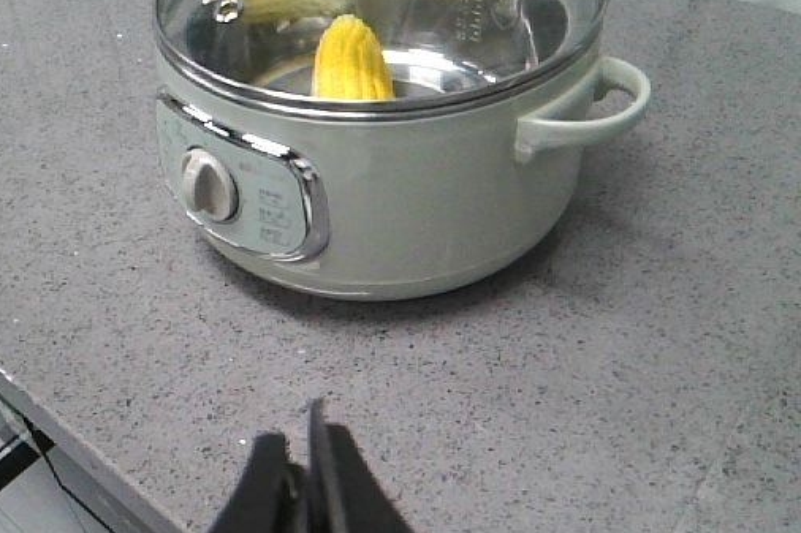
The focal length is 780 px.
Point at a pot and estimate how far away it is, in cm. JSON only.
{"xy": [409, 193], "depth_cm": 36.2}
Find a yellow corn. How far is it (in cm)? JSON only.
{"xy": [352, 70], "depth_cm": 45.0}
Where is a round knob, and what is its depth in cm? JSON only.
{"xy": [208, 184], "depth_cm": 39.5}
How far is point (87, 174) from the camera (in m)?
0.551
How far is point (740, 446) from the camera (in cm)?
36.4
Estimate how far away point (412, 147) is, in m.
0.346
